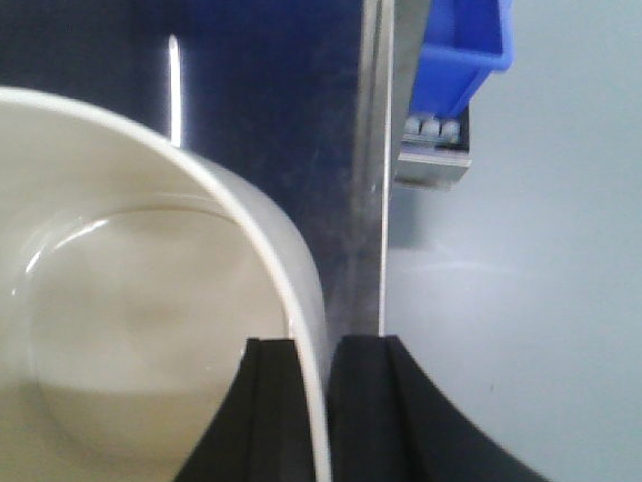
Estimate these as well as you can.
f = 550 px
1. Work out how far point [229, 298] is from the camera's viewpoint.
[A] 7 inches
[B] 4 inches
[A] 7 inches
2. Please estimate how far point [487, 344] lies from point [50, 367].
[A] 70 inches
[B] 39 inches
[B] 39 inches
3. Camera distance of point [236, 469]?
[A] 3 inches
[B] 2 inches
[A] 3 inches
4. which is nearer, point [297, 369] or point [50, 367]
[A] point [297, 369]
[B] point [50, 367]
[A] point [297, 369]
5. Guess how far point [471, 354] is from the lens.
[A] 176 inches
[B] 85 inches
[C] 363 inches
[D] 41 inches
[D] 41 inches
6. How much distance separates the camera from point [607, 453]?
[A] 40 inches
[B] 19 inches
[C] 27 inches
[A] 40 inches
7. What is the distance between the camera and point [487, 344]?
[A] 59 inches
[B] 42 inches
[B] 42 inches
